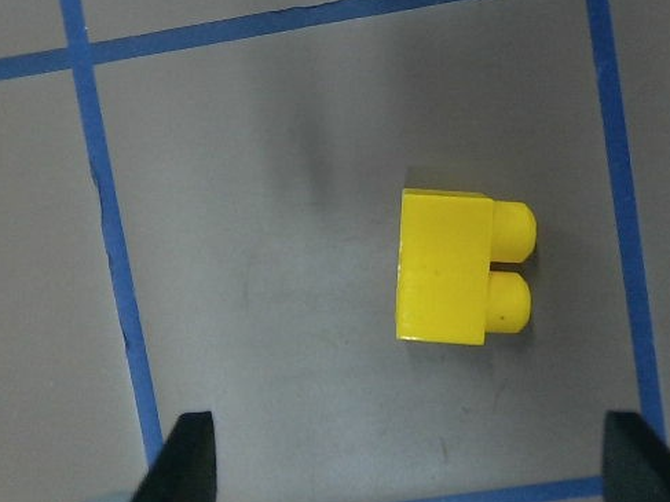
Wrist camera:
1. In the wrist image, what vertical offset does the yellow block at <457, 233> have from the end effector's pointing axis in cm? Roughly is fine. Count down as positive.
-3
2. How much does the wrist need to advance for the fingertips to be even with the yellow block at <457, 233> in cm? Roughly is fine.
11
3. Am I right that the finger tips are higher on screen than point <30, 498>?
yes
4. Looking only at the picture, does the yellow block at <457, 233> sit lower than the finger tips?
no
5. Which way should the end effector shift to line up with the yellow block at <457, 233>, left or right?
right
